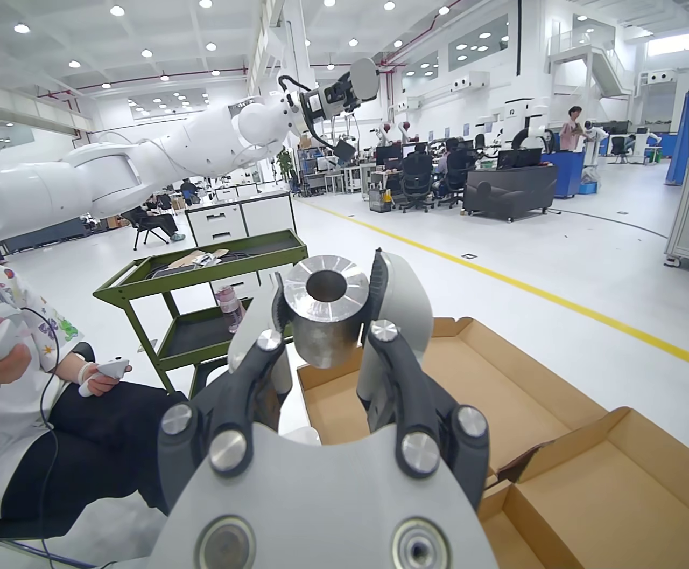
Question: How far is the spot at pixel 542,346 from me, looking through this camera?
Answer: 1.298 m.

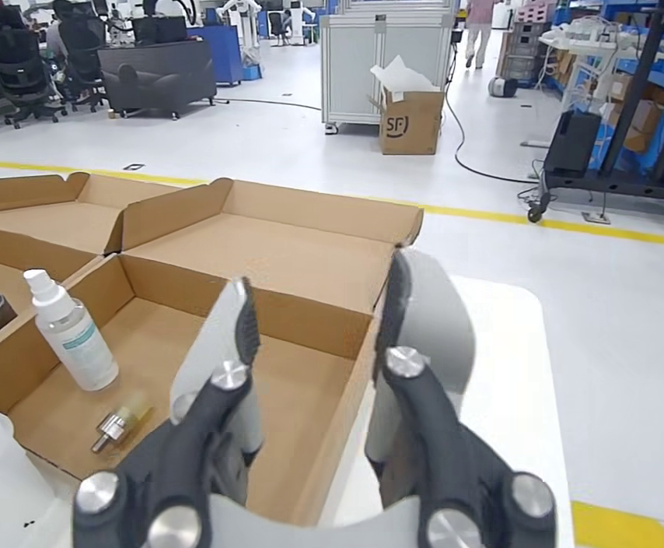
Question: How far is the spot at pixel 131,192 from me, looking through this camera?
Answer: 0.666 m.

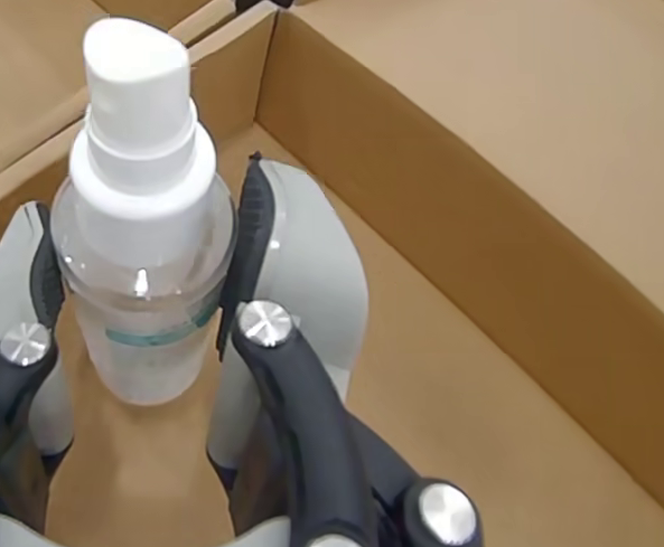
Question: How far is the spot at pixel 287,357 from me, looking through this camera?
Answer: 0.088 m.

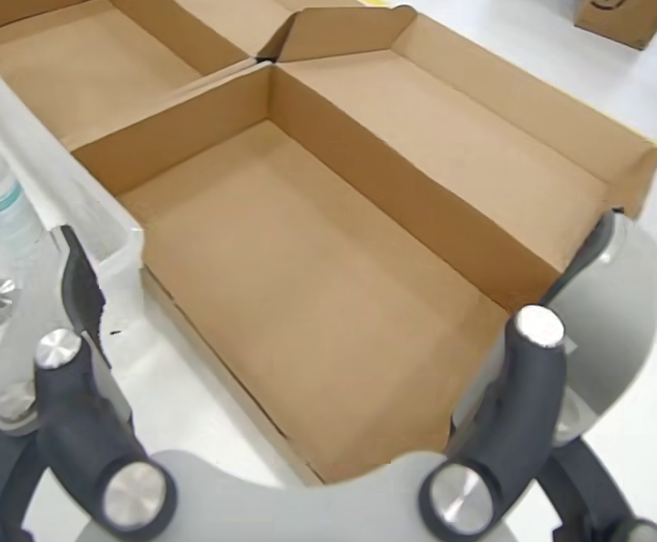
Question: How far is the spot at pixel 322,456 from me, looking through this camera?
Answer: 0.292 m.

